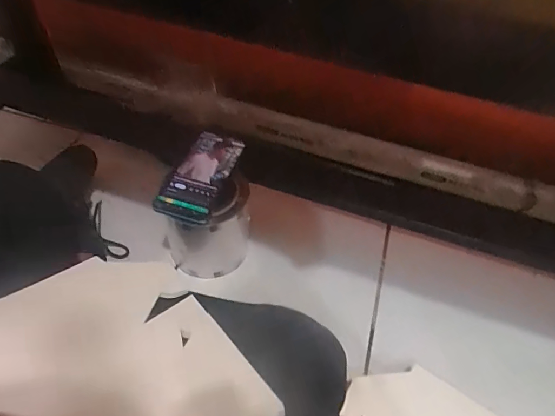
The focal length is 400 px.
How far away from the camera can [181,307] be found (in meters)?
0.40

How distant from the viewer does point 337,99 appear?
696 millimetres

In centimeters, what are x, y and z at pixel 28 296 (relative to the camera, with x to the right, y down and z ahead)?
(-25.9, 9.2, 41.6)

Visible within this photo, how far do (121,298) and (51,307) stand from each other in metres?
0.07

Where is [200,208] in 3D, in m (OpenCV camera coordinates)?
(-0.096, 0.001, 0.499)

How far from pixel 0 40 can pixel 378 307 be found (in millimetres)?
891

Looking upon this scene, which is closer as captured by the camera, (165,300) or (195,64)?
(165,300)

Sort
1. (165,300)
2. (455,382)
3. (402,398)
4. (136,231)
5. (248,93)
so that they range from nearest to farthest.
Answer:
(165,300)
(402,398)
(455,382)
(136,231)
(248,93)

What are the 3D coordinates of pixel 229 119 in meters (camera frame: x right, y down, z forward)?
(-0.088, -0.163, 0.733)

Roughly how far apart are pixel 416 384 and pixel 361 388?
0.254 feet

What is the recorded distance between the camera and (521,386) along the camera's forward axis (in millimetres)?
507

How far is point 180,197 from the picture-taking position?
51.3cm

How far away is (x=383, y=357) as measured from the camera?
1.761 feet

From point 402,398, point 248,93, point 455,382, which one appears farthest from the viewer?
point 248,93

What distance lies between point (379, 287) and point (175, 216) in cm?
32.2

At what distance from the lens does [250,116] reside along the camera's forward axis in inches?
28.90

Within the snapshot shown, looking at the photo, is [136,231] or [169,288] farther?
[136,231]

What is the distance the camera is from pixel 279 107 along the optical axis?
73.2 cm

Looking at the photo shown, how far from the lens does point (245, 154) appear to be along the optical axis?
22.38 inches

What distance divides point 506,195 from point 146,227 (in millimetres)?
628

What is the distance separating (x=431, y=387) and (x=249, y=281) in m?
0.28

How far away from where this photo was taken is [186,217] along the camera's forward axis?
1.610 ft

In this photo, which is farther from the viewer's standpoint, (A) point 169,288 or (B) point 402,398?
(B) point 402,398
